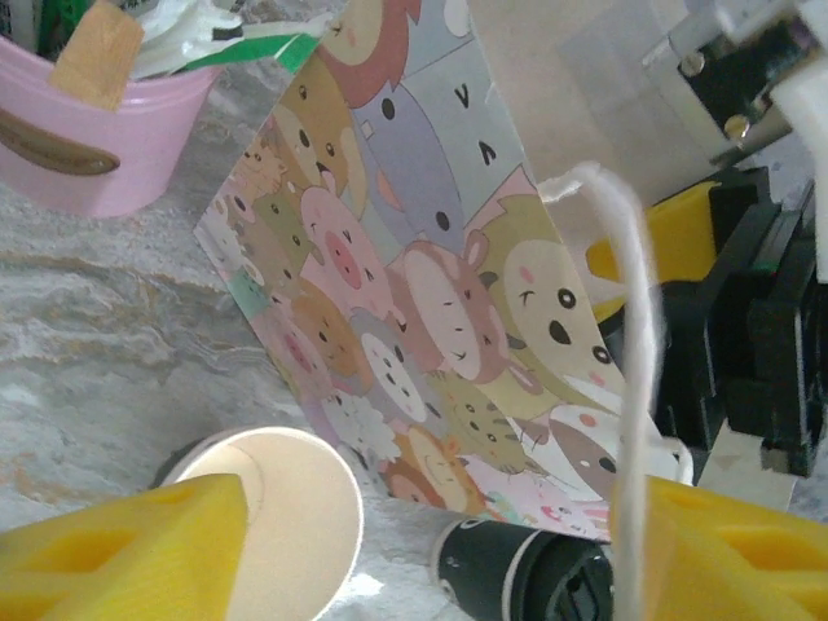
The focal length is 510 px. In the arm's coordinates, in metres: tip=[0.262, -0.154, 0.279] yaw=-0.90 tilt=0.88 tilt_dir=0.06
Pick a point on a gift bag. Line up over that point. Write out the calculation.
Gift bag: pixel (381, 238)
Going straight down, the gripper lands at: (181, 454)
Error right in the image ≈ 0.030 m
Error up in the image ≈ 0.082 m
Image right, in the arm's axes = (cos(yaw), sin(yaw)) = (cos(-0.90), sin(-0.90)) = (0.622, -0.783)
Image up, in the arm's axes = (-sin(yaw), cos(yaw)) = (0.783, 0.622)
Move = error right × image right + error up × image up = 0.030 × (0.622, -0.783) + 0.082 × (0.783, 0.622) = (0.083, 0.028) m
Goal = tip + move = (0.262, -0.154) + (0.083, 0.028) = (0.345, -0.126) m
Distance to move = √(0.083² + 0.028²) = 0.088 m
Lined up before moving (within 0.02 m)? 0.088 ≥ 0.02, so no
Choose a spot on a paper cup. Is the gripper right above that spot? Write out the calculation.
Paper cup: pixel (303, 542)
Going straight down, the gripper lands at: (181, 454)
Error right in the image ≈ 0.048 m
Error up in the image ≈ -0.042 m
Image right, in the arm's axes = (cos(yaw), sin(yaw)) = (cos(-0.90), sin(-0.90)) = (0.622, -0.783)
Image up, in the arm's axes = (-sin(yaw), cos(yaw)) = (0.783, 0.622)
Move = error right × image right + error up × image up = 0.048 × (0.622, -0.783) + (-0.042) × (0.783, 0.622) = (-0.003, -0.064) m
Goal = tip + move = (0.262, -0.154) + (-0.003, -0.064) = (0.259, -0.218) m
Distance to move = √((-0.003)² + (-0.064)²) = 0.064 m
Lined up (within 0.02 m)? 0.064 ≥ 0.02, so no
